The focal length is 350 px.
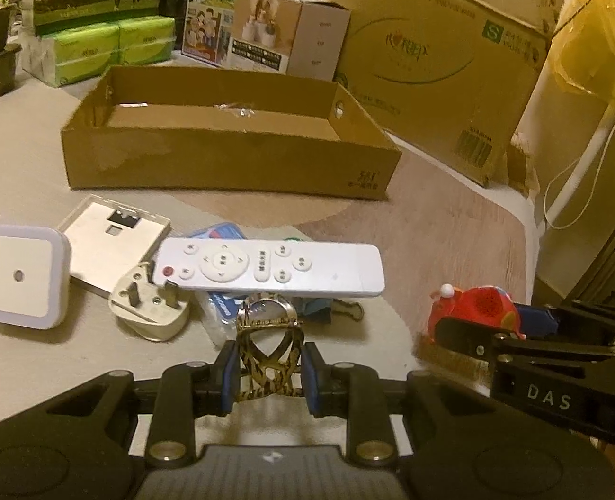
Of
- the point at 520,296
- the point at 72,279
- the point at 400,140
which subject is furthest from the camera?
the point at 400,140

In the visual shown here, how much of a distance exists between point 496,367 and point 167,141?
290 mm

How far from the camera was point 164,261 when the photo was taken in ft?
0.697

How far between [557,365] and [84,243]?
31.5cm

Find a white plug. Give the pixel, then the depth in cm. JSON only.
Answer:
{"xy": [151, 306], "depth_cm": 20.4}

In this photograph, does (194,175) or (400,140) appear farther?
(400,140)

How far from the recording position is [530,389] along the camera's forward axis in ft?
0.379

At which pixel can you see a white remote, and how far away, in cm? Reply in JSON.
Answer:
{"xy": [267, 266], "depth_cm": 21.7}

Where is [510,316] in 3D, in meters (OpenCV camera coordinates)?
(0.120, 0.037, 0.180)

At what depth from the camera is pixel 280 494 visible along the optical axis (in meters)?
0.048

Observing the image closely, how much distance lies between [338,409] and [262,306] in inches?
2.39

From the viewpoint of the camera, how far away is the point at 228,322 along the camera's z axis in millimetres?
203

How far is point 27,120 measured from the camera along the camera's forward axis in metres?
0.355

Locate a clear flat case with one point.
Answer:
(110,243)

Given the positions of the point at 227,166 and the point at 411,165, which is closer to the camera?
the point at 227,166

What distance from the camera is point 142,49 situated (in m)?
0.546

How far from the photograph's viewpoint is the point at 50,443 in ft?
0.156

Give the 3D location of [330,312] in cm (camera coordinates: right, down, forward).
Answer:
(1.7, 4.5, 25.2)

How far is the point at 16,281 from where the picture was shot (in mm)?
165

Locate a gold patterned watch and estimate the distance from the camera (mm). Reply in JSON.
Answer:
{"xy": [269, 342], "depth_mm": 140}

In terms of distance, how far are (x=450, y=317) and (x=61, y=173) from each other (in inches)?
14.73

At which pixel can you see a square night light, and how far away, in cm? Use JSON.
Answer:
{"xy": [26, 280], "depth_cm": 16.7}
